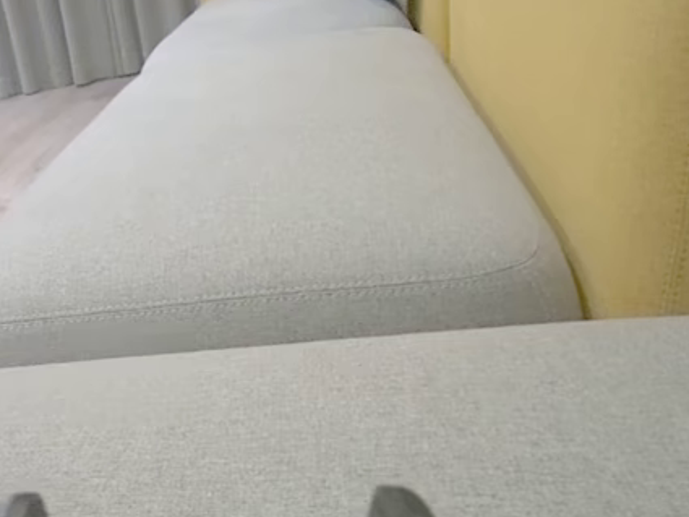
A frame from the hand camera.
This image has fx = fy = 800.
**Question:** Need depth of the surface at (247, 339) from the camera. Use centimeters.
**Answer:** 62.3

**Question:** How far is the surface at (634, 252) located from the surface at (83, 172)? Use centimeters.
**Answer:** 56.7

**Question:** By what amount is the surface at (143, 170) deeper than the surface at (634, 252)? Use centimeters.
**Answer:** 22.6

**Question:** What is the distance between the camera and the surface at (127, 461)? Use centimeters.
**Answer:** 34.4

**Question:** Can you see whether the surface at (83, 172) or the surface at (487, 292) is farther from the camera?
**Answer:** surface at (83, 172)

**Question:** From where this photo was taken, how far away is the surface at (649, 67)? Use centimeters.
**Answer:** 57.8

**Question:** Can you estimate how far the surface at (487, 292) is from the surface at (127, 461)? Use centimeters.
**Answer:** 36.1

